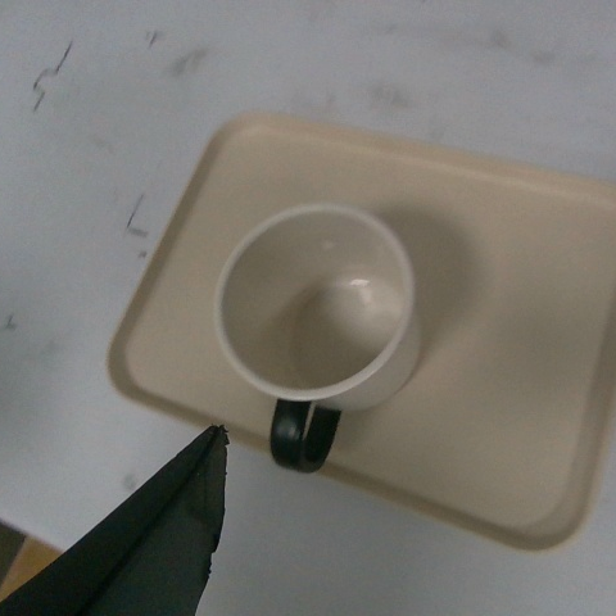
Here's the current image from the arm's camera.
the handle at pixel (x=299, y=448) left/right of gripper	left
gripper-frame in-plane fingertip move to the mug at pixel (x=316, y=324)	4.4 cm left, then 9.4 cm down
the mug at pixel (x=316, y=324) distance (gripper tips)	22.1 cm
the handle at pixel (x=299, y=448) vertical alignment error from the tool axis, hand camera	10.0 cm down
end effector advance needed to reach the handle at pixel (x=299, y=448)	9.5 cm
